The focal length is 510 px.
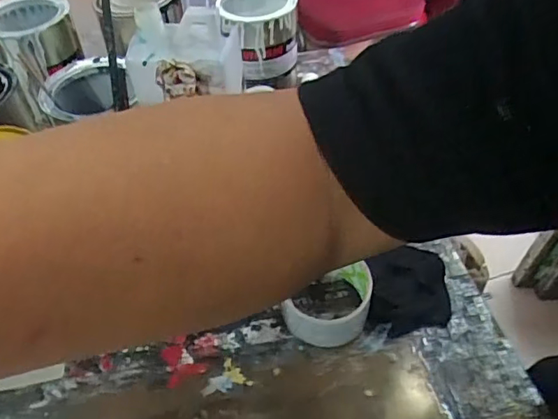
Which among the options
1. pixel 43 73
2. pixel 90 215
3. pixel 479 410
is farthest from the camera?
pixel 43 73

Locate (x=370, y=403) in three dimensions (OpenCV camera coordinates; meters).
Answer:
(0.077, 0.165, 0.446)

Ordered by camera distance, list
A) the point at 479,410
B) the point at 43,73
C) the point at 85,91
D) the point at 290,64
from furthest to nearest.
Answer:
1. the point at 290,64
2. the point at 43,73
3. the point at 85,91
4. the point at 479,410

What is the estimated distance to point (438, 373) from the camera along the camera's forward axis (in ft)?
1.51

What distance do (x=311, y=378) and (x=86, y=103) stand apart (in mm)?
377

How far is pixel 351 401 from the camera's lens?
1.469 feet

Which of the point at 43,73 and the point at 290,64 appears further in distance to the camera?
the point at 290,64

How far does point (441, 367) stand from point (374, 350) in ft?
0.19

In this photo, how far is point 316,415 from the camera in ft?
1.45

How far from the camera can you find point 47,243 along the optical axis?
0.406 feet

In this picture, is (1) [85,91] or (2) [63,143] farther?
(1) [85,91]

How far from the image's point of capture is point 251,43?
0.63m

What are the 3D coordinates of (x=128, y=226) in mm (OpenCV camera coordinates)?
(-42, 5, 141)

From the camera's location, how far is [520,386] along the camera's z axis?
454mm

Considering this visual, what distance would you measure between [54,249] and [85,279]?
0.01 meters

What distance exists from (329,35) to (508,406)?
4.443 ft

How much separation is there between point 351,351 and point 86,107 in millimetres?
386

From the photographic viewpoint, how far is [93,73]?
0.54 metres

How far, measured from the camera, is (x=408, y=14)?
175.8 cm

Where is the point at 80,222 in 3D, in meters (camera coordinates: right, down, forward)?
(-0.053, 0.003, 0.132)

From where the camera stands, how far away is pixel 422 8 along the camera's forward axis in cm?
183.5

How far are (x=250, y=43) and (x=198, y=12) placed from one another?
21.6cm

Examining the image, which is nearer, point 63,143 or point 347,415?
point 63,143
